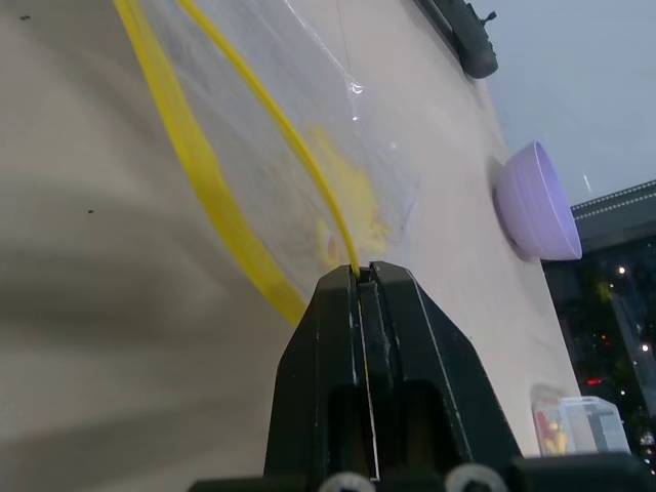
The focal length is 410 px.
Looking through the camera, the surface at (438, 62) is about 42 cm away.
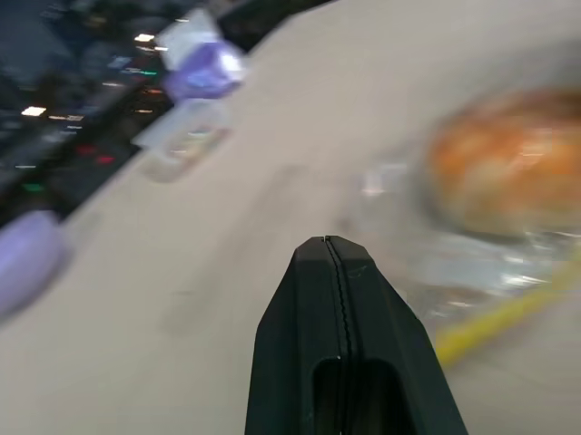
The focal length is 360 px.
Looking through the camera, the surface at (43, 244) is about 37 cm away.
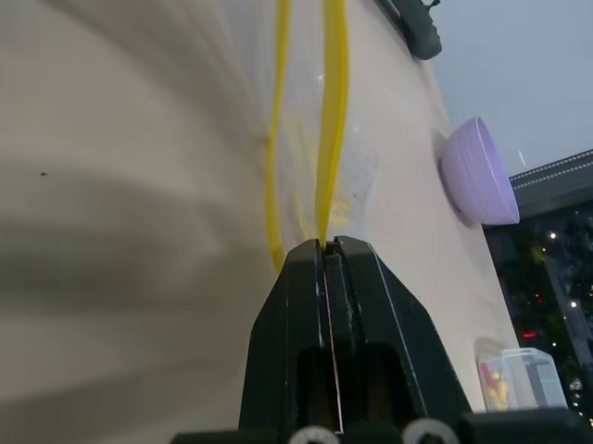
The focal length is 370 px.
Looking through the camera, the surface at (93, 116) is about 10 cm away.
